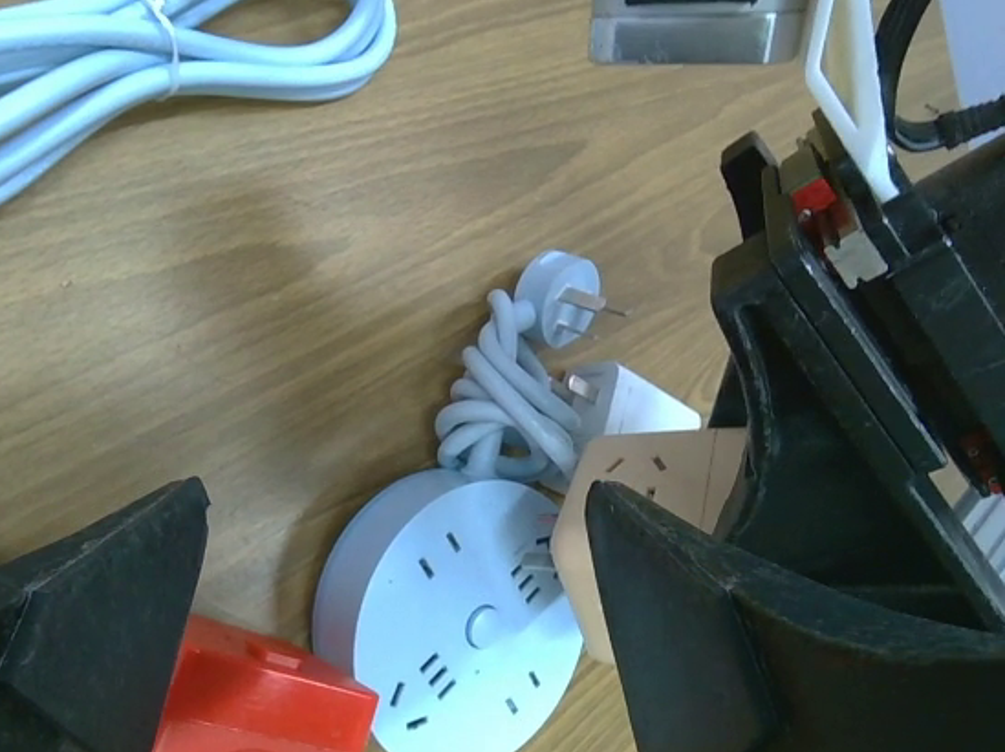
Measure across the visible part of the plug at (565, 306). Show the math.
Real size ≈ 3.6 cm
Endpoints: (537, 258), (582, 336)
Apparent size = √((582 − 537)² + (336 − 258)²) = 90 px
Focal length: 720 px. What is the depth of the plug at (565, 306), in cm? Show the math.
Distance from the camera = focal length × real size ÷ apparent size = 720 × 3.6 ÷ 90 = 28.8 cm
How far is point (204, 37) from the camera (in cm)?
20.2
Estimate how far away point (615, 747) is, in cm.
31.9
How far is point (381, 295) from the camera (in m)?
0.26
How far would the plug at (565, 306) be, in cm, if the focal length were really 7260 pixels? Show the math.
Distance from the camera = focal length × real size ÷ apparent size = 7260 × 3.6 ÷ 90 = 290.4 cm
